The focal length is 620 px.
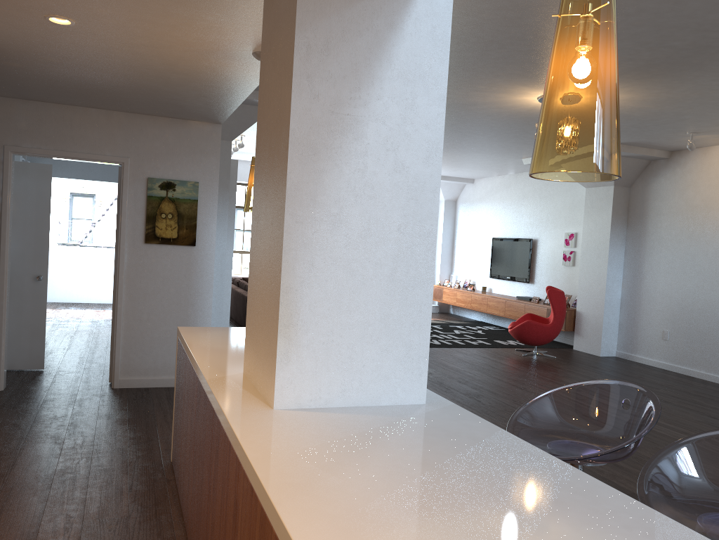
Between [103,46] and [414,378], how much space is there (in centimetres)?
268

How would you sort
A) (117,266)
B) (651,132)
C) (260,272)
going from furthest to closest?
(651,132) > (117,266) > (260,272)

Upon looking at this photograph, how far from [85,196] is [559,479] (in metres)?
27.7

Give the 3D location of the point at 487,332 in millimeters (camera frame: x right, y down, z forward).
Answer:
(2309, 1120, 11218)

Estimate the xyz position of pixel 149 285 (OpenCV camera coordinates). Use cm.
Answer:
(-194, 15, 576)

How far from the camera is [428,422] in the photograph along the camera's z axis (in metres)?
2.16

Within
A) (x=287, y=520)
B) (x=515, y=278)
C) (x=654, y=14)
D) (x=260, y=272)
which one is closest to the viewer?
(x=287, y=520)

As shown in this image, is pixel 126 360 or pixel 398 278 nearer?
pixel 398 278

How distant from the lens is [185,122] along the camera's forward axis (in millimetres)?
5776

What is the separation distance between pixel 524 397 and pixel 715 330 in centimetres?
324

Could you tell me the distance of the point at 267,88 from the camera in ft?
8.34

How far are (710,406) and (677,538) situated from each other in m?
5.98

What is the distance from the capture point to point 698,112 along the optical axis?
6.27m

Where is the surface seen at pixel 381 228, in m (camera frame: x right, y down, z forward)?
(0.08, -0.15, 2.30)

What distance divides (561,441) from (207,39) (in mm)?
2648

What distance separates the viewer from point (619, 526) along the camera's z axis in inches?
55.9

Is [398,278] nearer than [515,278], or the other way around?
[398,278]

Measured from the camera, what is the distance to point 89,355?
7069mm

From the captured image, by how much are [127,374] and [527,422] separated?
439 centimetres

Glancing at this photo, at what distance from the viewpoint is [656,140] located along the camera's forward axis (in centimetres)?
790

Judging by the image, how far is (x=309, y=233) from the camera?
2206 millimetres

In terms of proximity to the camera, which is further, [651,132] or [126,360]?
[651,132]

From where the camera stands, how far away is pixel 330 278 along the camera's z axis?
224 cm
